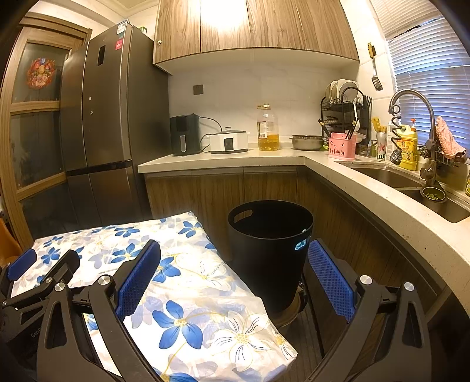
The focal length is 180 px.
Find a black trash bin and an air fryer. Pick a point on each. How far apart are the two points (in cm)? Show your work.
Black trash bin: at (270, 253), depth ≈ 36.6 cm
Air fryer: at (185, 135), depth ≈ 123.7 cm
Offset across the image ≈ 68.8 cm
Depth offset = 123.7 − 36.6 = 87.1 cm
Total distance = √(offset across the image² + depth offset²) = √(68.8² + 87.1²) = 111.0 cm
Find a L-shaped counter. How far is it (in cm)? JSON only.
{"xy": [294, 156], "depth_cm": 92.6}
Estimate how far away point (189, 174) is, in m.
1.014
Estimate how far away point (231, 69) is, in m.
1.283
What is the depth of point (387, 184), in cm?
68.5
